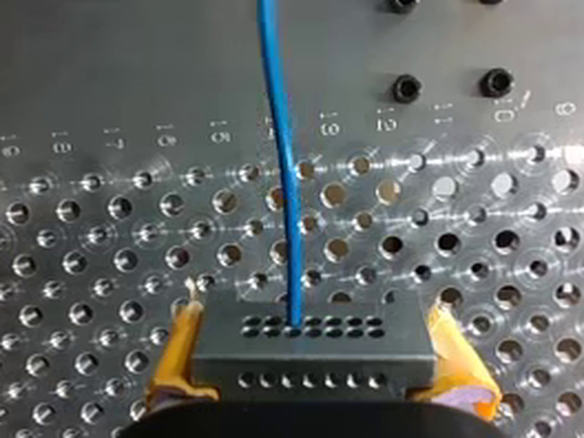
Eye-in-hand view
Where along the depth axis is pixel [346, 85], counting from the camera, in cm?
Approx. 23.4 cm.
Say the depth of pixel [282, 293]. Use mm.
Approx. 247 mm.
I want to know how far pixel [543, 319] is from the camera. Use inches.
Approx. 9.4 in.
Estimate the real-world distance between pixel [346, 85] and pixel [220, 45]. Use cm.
Approx. 4.7 cm.
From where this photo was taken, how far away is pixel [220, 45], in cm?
Approx. 23.8 cm.
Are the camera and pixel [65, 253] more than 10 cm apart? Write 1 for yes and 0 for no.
1
